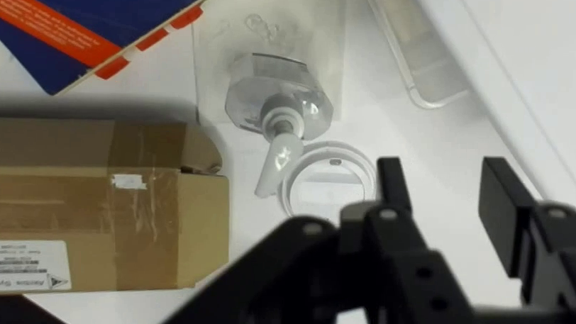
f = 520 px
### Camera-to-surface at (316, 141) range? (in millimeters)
~469 millimetres

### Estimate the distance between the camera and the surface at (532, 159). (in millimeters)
~354 millimetres

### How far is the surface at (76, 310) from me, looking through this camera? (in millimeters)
~521 millimetres

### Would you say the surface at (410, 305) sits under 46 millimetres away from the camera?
No

